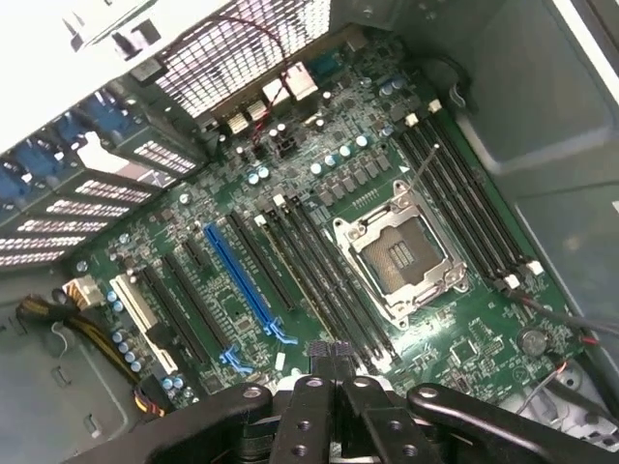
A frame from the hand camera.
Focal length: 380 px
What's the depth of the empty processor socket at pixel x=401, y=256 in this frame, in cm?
Approximately 29.8cm.

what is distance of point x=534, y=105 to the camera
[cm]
Approximately 21.6cm.

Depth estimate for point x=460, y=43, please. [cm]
Approximately 24.1cm.

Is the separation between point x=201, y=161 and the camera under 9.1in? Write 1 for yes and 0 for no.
0

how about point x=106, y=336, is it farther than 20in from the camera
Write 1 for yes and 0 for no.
0

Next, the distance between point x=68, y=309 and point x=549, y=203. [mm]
Approximately 330mm.

